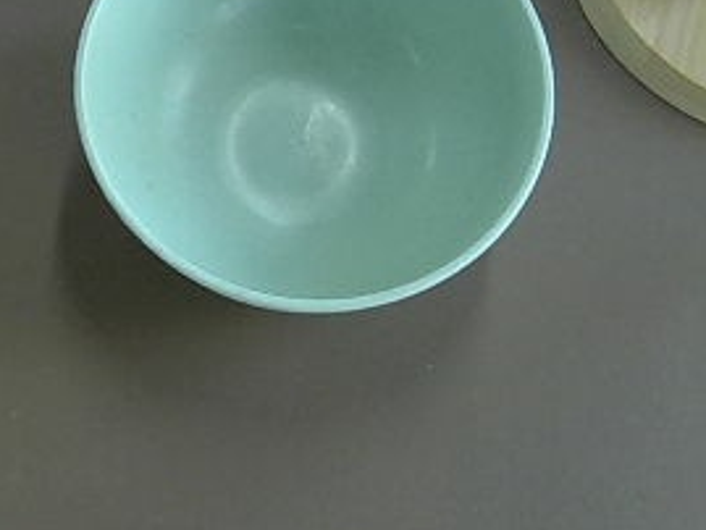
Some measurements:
depth at point (240,520) - 36.5cm
range to point (552,363) - 38.8cm
point (279,363) z-depth - 37.8cm
camera depth of point (22,376) - 36.8cm
camera-to-point (486,415) distance - 38.2cm
line length point (486,415) to point (61,245) - 14.1cm
point (578,465) camera range - 38.1cm
sensor-to-point (61,245) distance - 37.9cm
